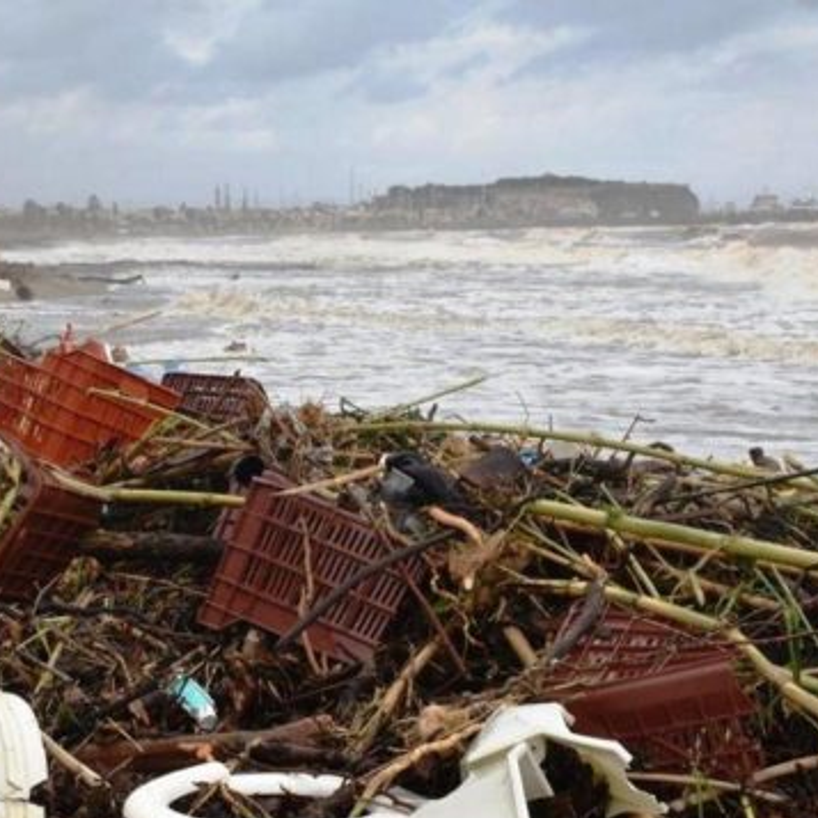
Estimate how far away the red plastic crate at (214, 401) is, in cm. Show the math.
Edges: (161, 384), (264, 389)
True size ≈ 38.2 cm
Size in pixels = √((264 − 161)² + (389 − 384)²) = 103 px
Focal length ≈ 1420 px
Depth = focal length × true size / size in pixels = 1420 × 38.2 / 103 = 526.6 cm
